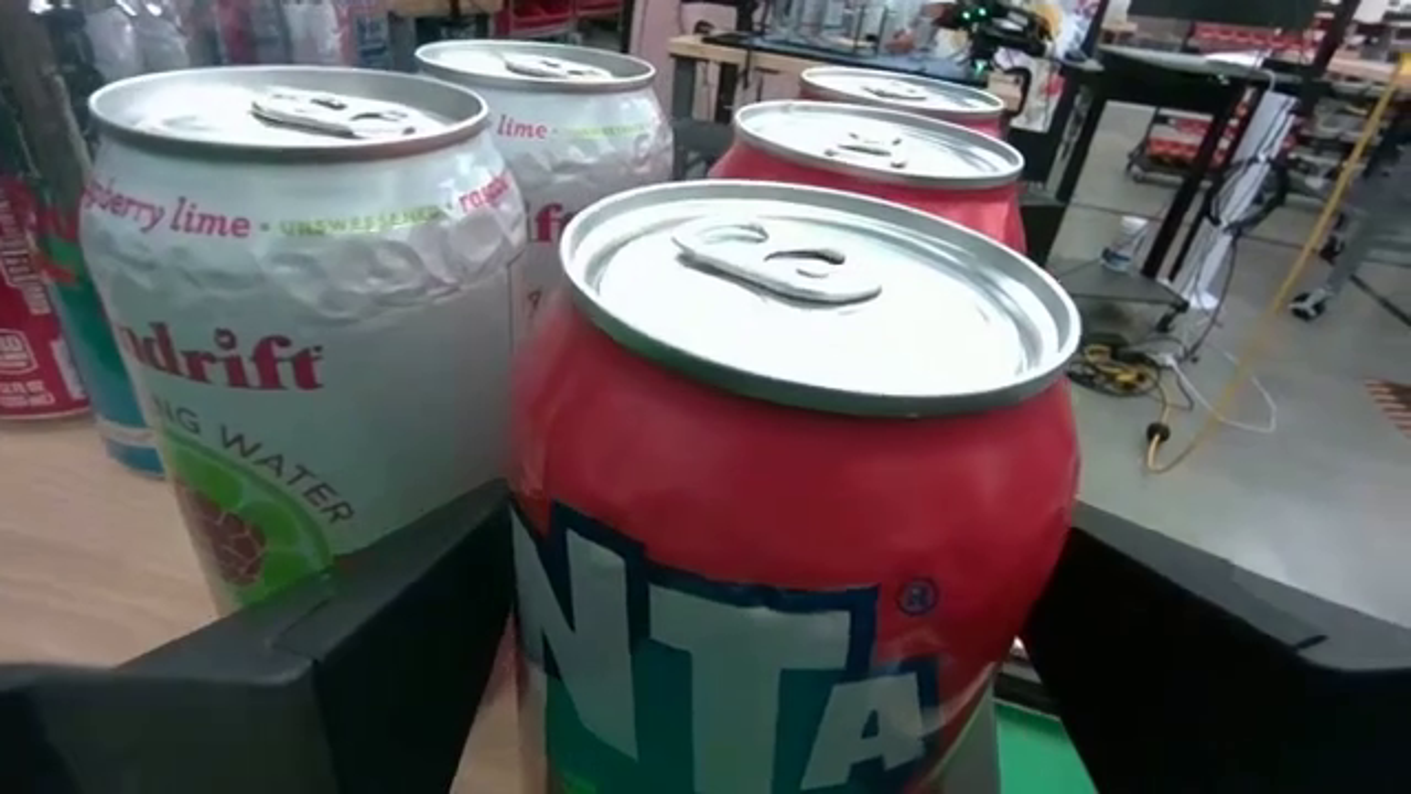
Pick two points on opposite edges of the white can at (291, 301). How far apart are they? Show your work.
Real size: about 6.3 cm
Endpoints: (129, 364), (524, 213)
Apparent size = sqrt((524 - 129)^2 + (364 - 213)^2) = 423 px
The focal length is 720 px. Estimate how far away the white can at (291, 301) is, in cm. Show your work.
Distance = focal length * real size / apparent size = 720 * 6.3 / 423 = 10.7 cm
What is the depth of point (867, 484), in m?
0.066
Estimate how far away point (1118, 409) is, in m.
2.301
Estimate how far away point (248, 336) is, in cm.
9.7
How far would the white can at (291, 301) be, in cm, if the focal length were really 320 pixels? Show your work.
Distance = focal length * real size / apparent size = 320 * 6.3 / 423 = 4.8 cm
